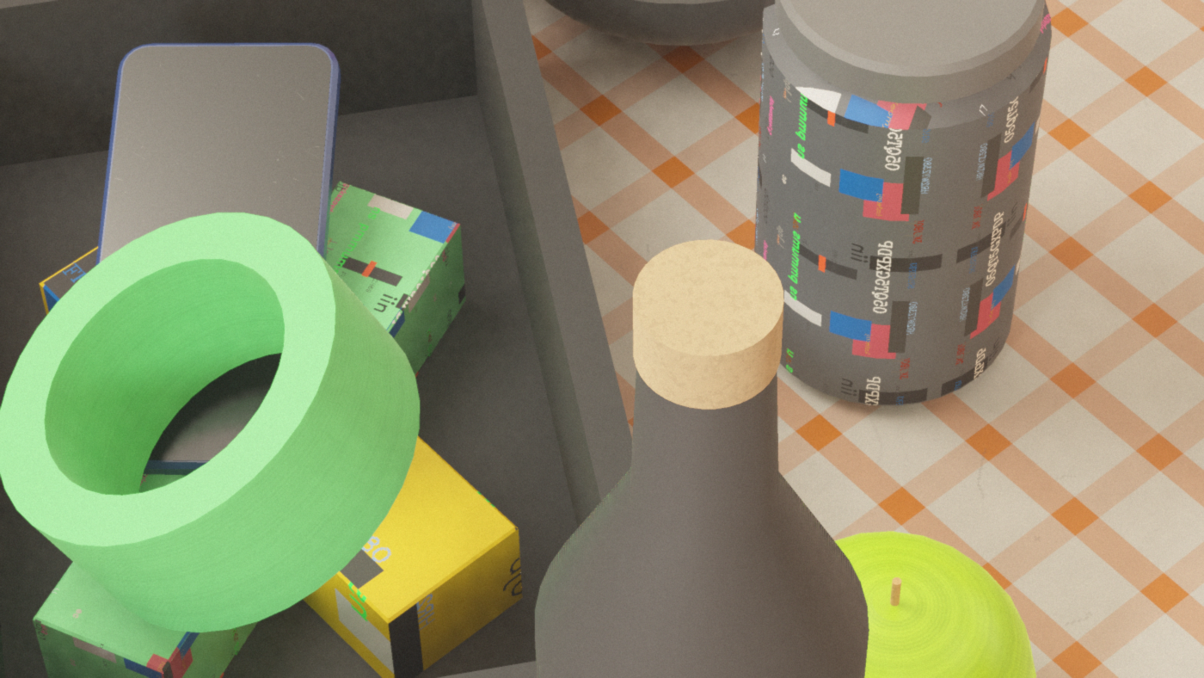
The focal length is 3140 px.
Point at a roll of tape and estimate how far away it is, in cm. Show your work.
Position in the image: (266, 479)
Opposite edges: (74, 561), (348, 286)
Apparent span = sqrt((348 - 74)^2 + (561 - 286)^2) = 388 px
Real span ≈ 10.4 cm
Distance = focal length * real span / apparent span = 3140 * 10.4 / 388 = 84.2 cm
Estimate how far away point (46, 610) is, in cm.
89.1
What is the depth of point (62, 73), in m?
1.022
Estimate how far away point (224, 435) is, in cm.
91.8
